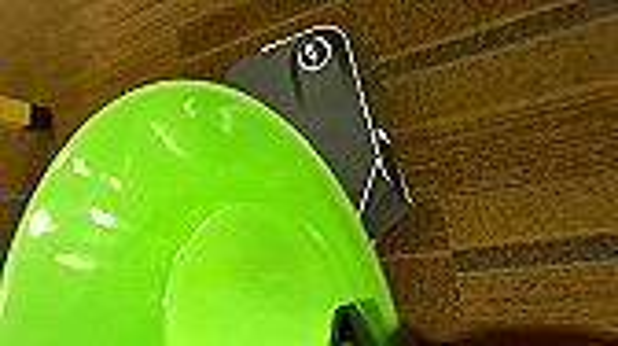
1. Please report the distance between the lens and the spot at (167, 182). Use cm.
approx. 18.8 cm
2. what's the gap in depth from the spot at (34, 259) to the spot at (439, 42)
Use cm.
approx. 56.1 cm
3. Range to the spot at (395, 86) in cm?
approx. 76.3 cm
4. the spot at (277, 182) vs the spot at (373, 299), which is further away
the spot at (277, 182)
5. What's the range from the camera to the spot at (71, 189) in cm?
approx. 18.0 cm
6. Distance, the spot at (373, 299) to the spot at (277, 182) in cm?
approx. 7.8 cm
